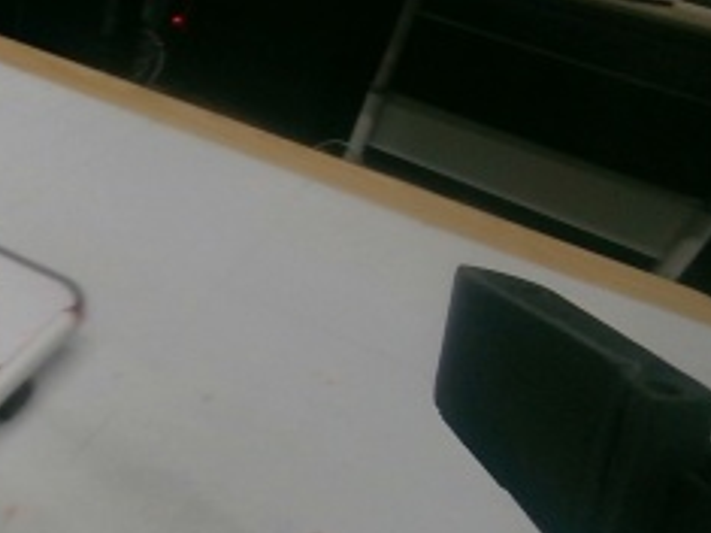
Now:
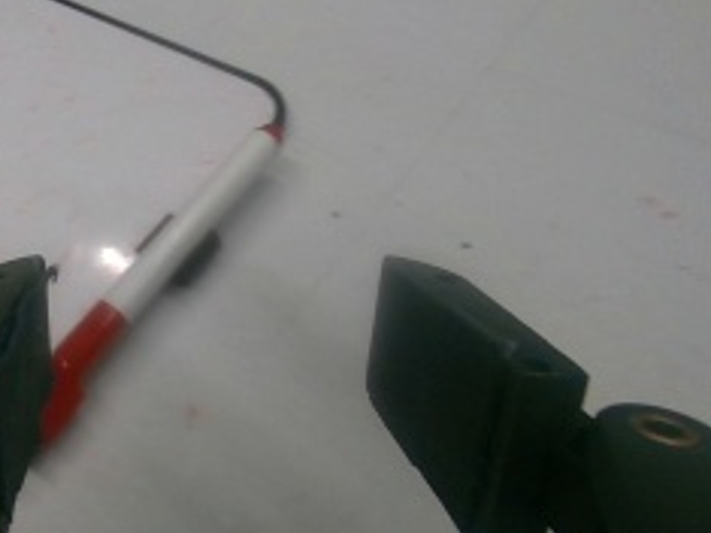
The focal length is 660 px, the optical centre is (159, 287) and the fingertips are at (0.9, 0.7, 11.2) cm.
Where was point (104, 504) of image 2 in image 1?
out of view
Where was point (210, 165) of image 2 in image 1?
[25, 336]
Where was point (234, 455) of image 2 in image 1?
out of view
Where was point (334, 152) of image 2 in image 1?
[115, 333]
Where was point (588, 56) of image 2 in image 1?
[282, 283]
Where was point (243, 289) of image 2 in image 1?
[48, 424]
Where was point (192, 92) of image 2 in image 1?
[13, 283]
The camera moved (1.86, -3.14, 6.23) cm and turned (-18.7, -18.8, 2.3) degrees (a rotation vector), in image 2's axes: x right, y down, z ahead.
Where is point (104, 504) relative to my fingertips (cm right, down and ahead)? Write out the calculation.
Match in image 1: out of view, so can't triangulate
Depth by eye ≈ 15.4 cm
Right of the camera = (x − centre x) × depth ÷ focal length = (104 − 159) × 15.4 ÷ 660 = -1.3 cm
Down from the camera = (y − centre y) × depth ÷ focal length = (504 − 287) × 15.4 ÷ 660 = 5.1 cm
Offset = (right, down, depth) − fingertips = (-1.3, 5.1, 15.4) − (0.9, 0.7, 11.2) = (-2.2, 4.4, 4.2) cm
Between the fingers? no
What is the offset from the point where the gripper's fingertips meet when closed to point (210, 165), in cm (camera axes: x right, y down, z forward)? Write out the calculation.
Match in image 1: (25, 336)
Lens distortion: small
Without the rotation = (25, 336) rotated by (18.7, 18.8, -2.3) degrees = (243, 117)
Disparity in y = 117 − 165 = -48 px
Pixels from centre = 117 − 287 = -170 px
Depth = (focal length × move down − pixels from centre × move ahead) ÷ disparity = (660 × (-3.14) − (-170) × 6.23) ÷ (-48) = (-2072.4 − (-1059.1)) ÷ (-48) = -1013.3 ÷ (-48) = 21.1 cm
Right of the camera = (x − centre x) × depth ÷ focal length = (210 − 159) × 21.1 ÷ 660 = 1.6 cm
Down from the camera = (y − centre y) × depth ÷ focal length = (165 − 287) × 21.1 ÷ 660 = -3.9 cm
Offset = (right, down, depth) − fingertips = (1.6, -3.9, 21.1) − (0.9, 0.7, 11.2) = (0.7, -4.6, 9.9) cm
Between the fingers? no
